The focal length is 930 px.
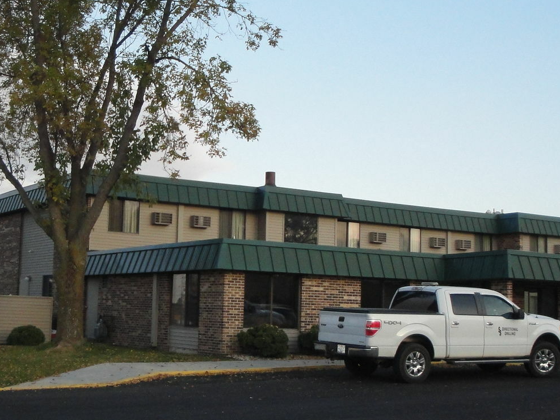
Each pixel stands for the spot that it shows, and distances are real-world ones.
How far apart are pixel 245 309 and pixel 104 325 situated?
708cm

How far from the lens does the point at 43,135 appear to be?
1022 inches

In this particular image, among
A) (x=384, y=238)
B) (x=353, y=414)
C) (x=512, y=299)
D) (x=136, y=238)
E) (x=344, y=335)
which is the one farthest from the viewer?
(x=384, y=238)

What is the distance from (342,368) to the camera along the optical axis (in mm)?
21923

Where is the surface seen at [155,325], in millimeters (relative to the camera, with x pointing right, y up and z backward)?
(-3715, -3424, -27331)

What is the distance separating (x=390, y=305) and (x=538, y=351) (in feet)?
11.0

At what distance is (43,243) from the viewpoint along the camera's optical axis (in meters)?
33.9

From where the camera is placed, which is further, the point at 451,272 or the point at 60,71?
the point at 451,272

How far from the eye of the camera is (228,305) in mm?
24317

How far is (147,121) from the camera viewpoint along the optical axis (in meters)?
25.8

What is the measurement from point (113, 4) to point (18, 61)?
3496 millimetres

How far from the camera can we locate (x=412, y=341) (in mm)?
19074

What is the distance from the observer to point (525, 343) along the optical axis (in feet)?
67.7

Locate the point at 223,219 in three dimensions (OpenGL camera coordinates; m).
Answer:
(-2.21, -0.37, -35.70)

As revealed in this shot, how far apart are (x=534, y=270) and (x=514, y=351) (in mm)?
7488

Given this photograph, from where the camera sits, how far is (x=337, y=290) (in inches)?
1049

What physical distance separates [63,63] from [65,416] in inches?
516

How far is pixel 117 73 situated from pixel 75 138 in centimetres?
232

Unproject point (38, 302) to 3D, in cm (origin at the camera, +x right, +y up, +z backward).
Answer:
(-804, -310, -3026)

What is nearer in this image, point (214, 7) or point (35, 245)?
point (214, 7)

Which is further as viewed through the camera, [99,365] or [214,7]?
[214,7]

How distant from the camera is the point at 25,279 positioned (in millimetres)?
35253

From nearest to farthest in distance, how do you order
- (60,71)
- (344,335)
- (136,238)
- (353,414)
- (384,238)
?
(353,414)
(344,335)
(60,71)
(136,238)
(384,238)
